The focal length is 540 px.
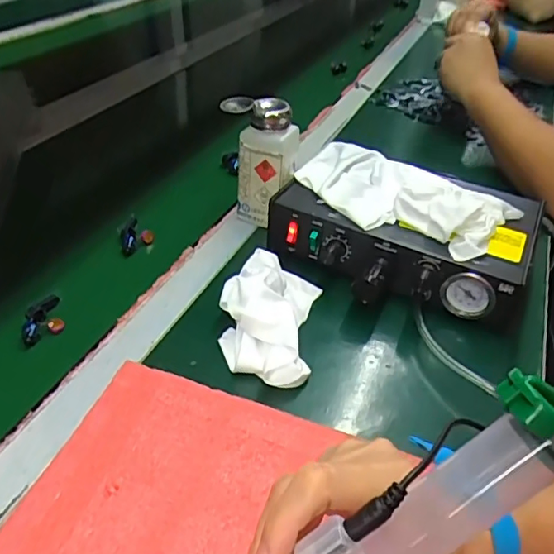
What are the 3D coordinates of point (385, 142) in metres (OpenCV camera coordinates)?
(0.166, -0.205, 0.820)

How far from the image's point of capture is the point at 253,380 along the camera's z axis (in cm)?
41.3

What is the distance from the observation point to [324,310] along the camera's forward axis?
0.490m

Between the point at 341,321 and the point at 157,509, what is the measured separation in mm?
228

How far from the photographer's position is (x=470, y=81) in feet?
2.254

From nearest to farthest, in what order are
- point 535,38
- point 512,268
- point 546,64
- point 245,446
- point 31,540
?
point 31,540
point 245,446
point 512,268
point 535,38
point 546,64

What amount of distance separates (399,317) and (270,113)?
225 millimetres

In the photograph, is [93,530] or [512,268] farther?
[512,268]

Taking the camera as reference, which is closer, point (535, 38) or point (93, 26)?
point (535, 38)

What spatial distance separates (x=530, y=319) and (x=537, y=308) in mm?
19

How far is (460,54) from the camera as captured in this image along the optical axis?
689 millimetres

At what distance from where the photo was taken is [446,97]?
800 millimetres

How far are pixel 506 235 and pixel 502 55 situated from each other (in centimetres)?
49.5

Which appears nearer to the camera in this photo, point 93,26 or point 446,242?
point 446,242

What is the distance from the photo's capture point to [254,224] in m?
0.568

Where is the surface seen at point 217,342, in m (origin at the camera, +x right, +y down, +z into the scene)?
(-0.048, 0.053, 0.438)

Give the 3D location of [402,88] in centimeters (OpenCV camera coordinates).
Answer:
(20.3, -30.6, 87.1)

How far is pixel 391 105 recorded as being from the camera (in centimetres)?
84.2

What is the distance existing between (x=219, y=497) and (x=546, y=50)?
90.7 centimetres

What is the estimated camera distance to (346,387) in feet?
1.364

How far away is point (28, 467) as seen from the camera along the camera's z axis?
34.5 cm

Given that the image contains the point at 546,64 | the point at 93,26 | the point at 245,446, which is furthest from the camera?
the point at 93,26

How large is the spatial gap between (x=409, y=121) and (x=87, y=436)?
2.177ft
